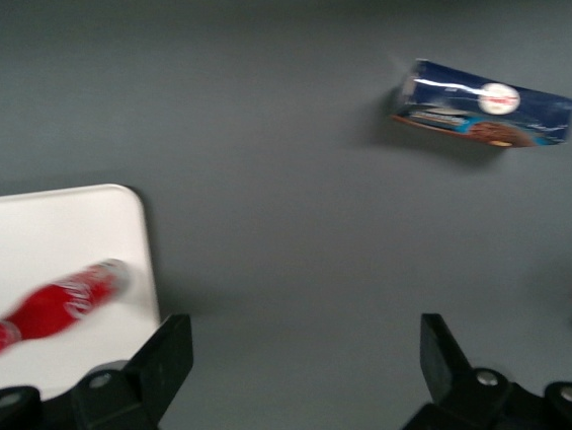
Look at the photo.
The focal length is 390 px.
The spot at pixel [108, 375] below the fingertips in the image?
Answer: yes
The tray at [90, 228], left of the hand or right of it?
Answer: left
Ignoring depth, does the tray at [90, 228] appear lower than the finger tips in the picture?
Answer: no
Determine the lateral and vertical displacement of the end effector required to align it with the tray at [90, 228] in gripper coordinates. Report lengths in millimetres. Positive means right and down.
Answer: (-288, +41)
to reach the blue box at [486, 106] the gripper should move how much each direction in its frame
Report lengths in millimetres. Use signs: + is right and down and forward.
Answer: (+156, -100, +220)
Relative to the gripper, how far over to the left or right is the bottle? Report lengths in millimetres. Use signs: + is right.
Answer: -250
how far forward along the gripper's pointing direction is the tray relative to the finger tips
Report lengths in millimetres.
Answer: 325
